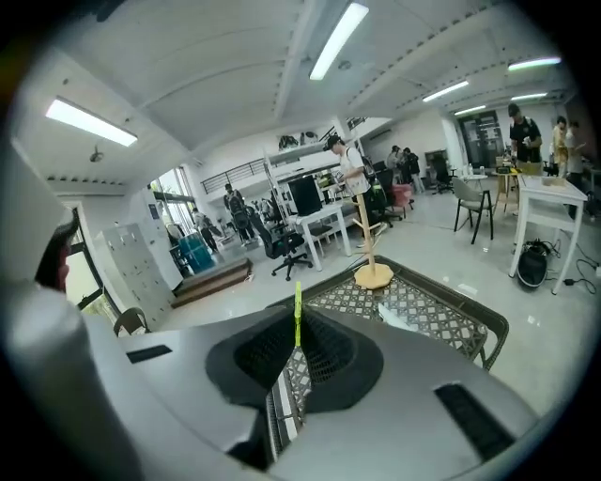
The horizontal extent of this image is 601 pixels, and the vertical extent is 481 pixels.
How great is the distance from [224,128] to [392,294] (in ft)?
11.825

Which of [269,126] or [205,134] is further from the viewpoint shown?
[269,126]

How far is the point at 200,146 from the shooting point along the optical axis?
229.4 cm

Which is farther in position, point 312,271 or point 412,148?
point 412,148

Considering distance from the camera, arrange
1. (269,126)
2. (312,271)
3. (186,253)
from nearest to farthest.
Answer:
1. (312,271)
2. (269,126)
3. (186,253)

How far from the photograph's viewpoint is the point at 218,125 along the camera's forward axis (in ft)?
6.843

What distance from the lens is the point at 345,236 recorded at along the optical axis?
199.0 cm

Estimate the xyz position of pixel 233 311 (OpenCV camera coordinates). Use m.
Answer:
(-0.941, 1.024, 1.733)

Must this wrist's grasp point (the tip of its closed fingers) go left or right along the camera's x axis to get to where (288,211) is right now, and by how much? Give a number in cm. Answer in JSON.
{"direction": "left", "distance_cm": 22.2}

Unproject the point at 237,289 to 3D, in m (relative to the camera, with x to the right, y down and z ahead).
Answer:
(-1.097, 0.893, 2.234)

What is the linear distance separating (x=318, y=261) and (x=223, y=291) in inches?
71.34

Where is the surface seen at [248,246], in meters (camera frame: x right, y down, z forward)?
(-1.404, 0.234, 3.640)

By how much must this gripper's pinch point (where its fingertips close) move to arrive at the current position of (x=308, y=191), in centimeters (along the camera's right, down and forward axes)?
(10.4, -66.4, 169.4)

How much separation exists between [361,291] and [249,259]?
286.4cm

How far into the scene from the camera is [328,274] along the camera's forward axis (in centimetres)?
186.7

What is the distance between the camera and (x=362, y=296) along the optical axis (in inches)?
19.93

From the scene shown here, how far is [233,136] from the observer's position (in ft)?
7.994

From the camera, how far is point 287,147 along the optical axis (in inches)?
98.35

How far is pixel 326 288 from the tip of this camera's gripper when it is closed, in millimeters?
561

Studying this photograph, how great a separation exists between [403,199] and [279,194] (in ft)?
8.223

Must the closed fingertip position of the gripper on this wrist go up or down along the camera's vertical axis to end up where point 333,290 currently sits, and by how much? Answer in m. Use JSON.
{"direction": "down", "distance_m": 0.181}

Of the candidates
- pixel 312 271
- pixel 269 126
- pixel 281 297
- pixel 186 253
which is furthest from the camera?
pixel 186 253

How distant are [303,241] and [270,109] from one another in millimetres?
2741

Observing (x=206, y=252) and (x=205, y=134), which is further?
(x=206, y=252)

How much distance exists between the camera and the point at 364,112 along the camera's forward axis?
9.754 feet

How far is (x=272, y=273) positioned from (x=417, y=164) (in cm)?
545.6

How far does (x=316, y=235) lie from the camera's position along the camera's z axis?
225.0 cm
